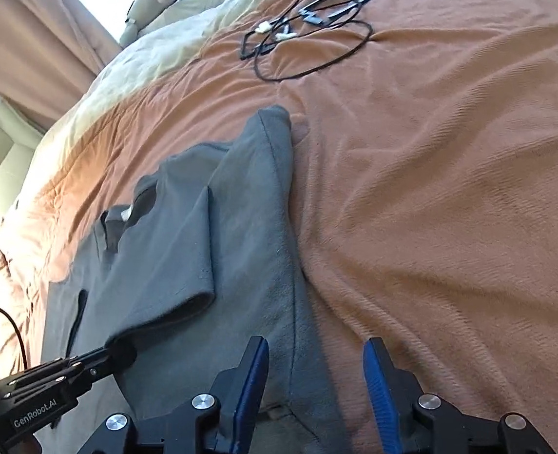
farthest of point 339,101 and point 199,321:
Point 339,101.
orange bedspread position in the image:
490,193
